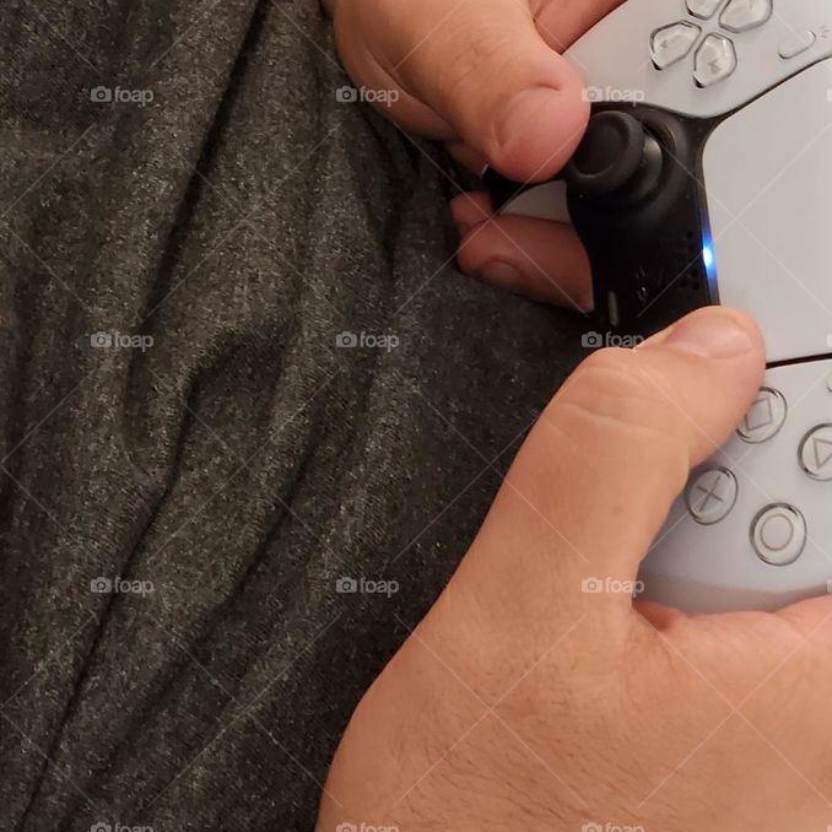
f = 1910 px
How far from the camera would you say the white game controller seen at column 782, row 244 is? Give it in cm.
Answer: about 45 centimetres
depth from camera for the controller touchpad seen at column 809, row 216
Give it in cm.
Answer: about 44 centimetres
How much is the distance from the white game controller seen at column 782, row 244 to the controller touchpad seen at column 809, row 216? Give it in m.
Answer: about 0.01 metres
